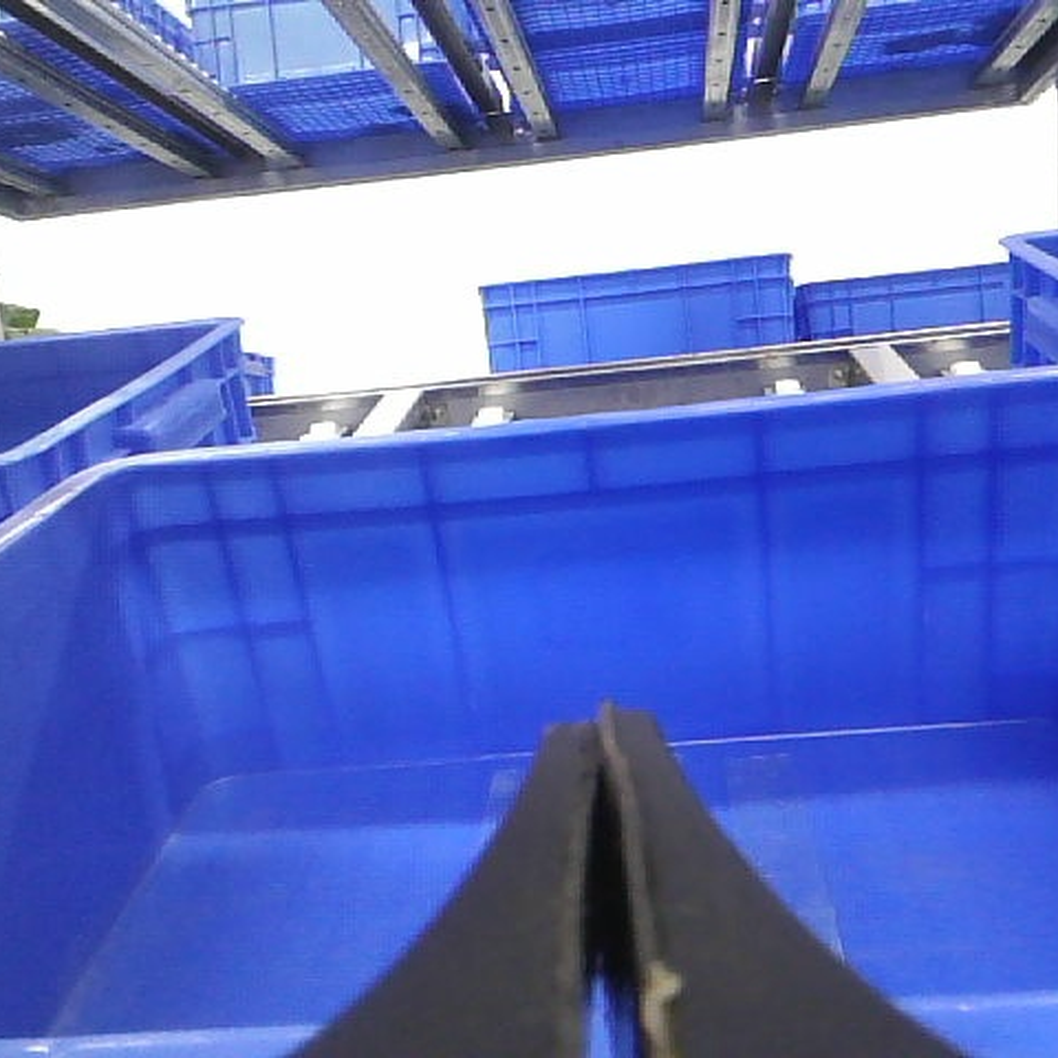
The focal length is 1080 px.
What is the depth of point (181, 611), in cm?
48.2
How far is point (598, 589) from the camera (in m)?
0.47
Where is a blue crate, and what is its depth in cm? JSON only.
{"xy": [706, 307], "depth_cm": 147.0}
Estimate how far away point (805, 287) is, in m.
1.79
